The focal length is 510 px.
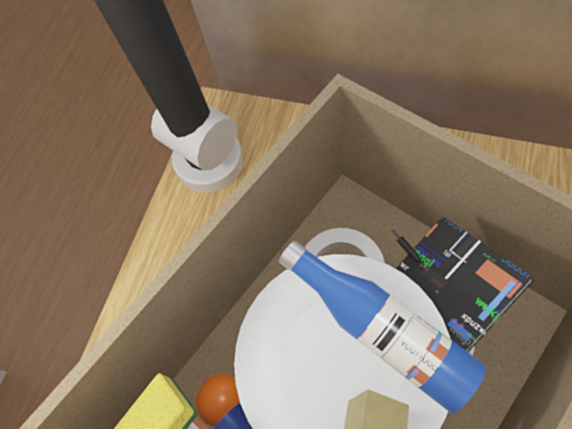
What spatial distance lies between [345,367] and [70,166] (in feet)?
5.757

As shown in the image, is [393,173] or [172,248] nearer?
[393,173]

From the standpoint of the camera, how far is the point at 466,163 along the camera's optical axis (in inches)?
22.64

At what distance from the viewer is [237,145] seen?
2.701 feet

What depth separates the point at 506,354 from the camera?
26.37 inches

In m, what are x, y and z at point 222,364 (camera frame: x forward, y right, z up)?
(0.706, -0.089, -0.209)

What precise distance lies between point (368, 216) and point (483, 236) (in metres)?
0.173

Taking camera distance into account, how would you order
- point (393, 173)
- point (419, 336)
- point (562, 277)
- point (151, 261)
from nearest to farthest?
1. point (419, 336)
2. point (562, 277)
3. point (393, 173)
4. point (151, 261)

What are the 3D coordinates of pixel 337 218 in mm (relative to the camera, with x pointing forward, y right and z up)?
(782, 79, -6)

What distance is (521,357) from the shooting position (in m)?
0.666

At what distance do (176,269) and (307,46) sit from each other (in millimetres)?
498

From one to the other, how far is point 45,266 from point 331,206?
142.3cm

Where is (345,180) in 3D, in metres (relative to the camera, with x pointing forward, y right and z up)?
(0.809, 0.095, 0.055)

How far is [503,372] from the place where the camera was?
66.1 centimetres

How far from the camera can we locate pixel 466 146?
1.851 feet

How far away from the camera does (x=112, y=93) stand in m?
2.159

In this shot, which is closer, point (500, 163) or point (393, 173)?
point (500, 163)

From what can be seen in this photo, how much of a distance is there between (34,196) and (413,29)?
66.92 inches

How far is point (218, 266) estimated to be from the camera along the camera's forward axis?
2.037 feet

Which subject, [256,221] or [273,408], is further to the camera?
[256,221]

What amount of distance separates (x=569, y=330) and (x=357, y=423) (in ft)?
0.977

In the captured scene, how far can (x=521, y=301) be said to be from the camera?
0.697m

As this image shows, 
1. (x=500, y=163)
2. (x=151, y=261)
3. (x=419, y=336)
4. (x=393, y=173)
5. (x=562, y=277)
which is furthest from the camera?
(x=151, y=261)
